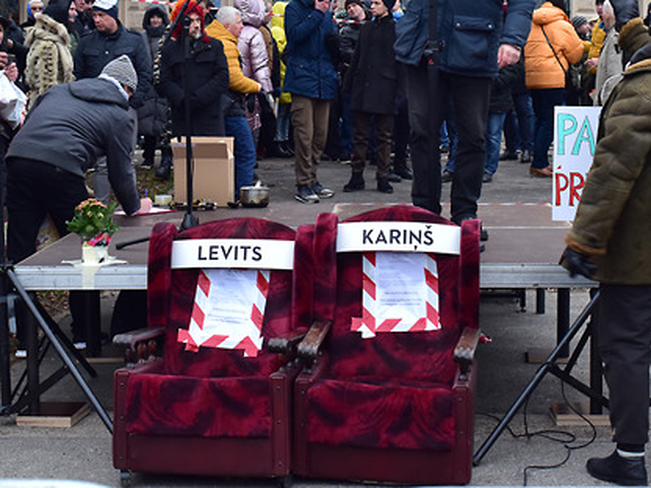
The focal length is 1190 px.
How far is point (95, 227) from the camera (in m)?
6.113
